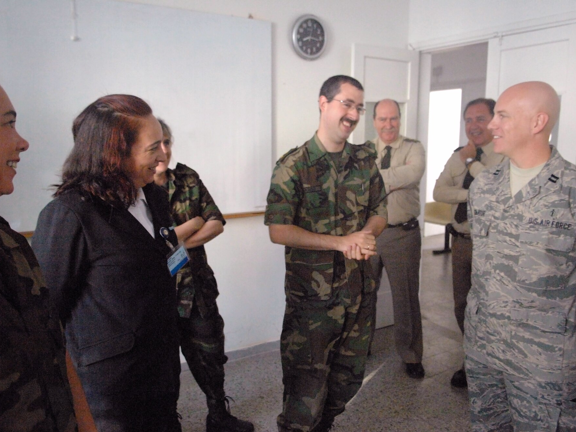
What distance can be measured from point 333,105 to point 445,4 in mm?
2352

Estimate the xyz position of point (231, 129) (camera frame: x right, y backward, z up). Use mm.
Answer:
(-386, -2950, 591)

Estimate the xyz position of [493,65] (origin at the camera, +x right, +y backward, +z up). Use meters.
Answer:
(1.61, -3.41, 1.18)

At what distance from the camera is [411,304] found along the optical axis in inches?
114

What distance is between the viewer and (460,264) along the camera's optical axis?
109 inches

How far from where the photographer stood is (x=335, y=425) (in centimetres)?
238

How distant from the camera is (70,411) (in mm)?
898

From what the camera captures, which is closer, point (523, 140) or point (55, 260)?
point (55, 260)

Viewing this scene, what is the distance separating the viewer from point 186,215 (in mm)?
2172

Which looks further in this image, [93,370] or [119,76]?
[119,76]

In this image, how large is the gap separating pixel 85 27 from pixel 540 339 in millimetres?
2680

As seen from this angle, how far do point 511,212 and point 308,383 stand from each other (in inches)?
43.5

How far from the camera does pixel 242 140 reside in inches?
119

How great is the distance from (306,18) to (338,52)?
0.40 m

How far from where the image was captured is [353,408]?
8.41 feet

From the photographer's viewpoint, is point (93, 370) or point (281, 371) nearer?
point (93, 370)

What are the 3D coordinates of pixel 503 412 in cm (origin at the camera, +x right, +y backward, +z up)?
(91, -184, -83)

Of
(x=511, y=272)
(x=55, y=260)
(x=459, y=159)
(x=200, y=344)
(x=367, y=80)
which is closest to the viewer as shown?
(x=55, y=260)

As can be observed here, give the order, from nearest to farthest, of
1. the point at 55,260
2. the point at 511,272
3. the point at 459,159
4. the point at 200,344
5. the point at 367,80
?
the point at 55,260, the point at 511,272, the point at 200,344, the point at 459,159, the point at 367,80

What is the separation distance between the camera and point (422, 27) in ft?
12.4

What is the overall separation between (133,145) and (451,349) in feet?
9.69

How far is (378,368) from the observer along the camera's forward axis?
3.06 metres

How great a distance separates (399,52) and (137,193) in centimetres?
302
